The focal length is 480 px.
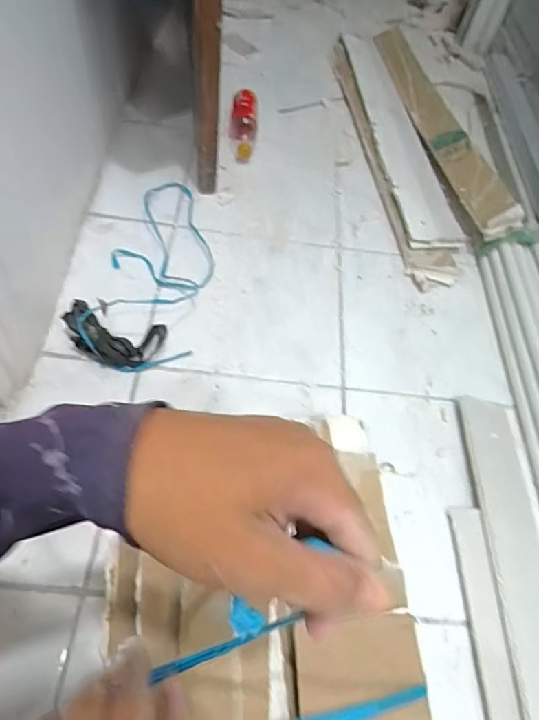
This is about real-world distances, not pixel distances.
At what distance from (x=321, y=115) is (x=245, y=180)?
1.179ft

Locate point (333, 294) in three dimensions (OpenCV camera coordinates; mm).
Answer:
(111, -113, 842)

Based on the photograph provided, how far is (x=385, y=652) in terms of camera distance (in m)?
0.396

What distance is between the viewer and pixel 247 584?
17.4 centimetres

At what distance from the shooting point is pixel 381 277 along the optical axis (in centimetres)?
89.0

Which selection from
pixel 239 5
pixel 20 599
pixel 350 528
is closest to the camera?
pixel 350 528

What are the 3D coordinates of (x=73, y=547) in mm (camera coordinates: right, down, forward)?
(-233, 223, 574)

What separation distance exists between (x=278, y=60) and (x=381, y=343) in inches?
36.71

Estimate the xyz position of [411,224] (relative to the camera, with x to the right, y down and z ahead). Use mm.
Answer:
(271, -259, 920)

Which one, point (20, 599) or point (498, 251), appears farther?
point (498, 251)

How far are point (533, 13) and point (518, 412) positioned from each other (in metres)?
1.213

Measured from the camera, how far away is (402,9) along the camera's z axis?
5.425 ft

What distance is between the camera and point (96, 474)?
6.81 inches

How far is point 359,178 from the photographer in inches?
41.01

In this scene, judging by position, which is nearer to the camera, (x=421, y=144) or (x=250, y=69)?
(x=421, y=144)

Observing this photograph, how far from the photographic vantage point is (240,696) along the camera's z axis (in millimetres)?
348

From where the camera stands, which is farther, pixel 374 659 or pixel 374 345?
pixel 374 345

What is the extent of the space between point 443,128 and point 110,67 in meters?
0.741

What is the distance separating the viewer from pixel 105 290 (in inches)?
31.35

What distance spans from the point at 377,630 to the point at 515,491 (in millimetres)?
355

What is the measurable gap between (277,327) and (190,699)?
53.3cm

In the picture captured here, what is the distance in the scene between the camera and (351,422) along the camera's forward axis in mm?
571

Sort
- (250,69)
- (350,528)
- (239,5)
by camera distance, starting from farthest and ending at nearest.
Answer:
(239,5) → (250,69) → (350,528)
